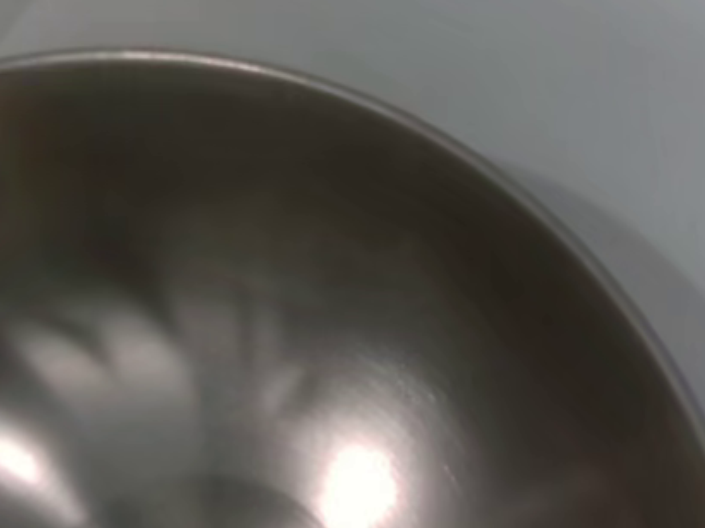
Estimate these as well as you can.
the surface at column 566, row 47 range from camera (cm) = 28.3
the surface at column 458, row 31 range from camera (cm) = 28.7
the surface at column 251, row 381 range from camera (cm) = 27.3
the surface at column 678, row 86 range from camera (cm) = 27.7
the surface at column 160, row 14 range from camera (cm) = 29.7
the surface at column 635, row 16 range from camera (cm) = 28.4
measured depth of the surface at column 697, row 254 (cm) = 26.4
true distance the surface at column 697, row 254 to the surface at column 160, row 14 (cm) = 16.2
